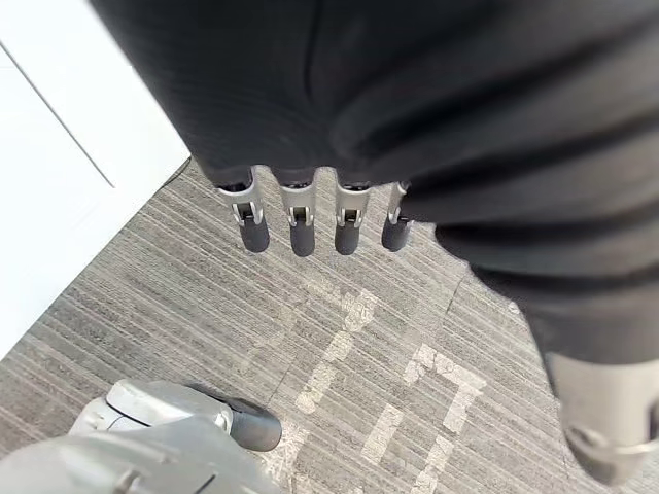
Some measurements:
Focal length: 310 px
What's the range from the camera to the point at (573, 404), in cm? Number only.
8.6
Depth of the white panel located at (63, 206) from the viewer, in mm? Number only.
420
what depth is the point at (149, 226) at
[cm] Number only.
57.4
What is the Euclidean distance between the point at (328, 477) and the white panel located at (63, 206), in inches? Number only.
22.7
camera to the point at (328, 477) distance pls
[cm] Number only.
53.1
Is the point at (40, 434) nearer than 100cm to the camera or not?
Yes.
